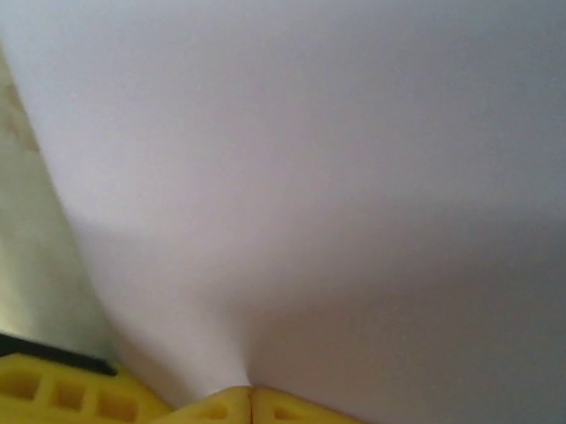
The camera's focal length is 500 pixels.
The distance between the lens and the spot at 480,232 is 7.3 cm.
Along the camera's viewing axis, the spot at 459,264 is 7.6 cm out.
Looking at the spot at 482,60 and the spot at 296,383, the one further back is the spot at 296,383.
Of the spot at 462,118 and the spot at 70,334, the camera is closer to the spot at 462,118.
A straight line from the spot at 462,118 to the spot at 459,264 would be 2.1 cm long.
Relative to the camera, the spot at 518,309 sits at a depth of 7.1 cm.
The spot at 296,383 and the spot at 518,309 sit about 4.6 cm from each other.
